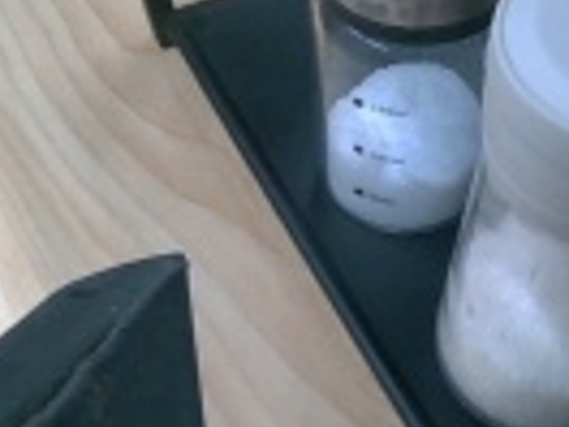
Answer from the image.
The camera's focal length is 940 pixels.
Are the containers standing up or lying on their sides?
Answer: Standing upright
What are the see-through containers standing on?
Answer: They are standing on a black tray.
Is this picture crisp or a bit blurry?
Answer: A bit blurry
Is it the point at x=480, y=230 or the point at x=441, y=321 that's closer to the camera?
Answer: the point at x=480, y=230
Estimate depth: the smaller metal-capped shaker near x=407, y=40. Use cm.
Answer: approximately 25.2 centimeters
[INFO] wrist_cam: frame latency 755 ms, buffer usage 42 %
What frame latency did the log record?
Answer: The log recorded a frame latency of 755 ms.
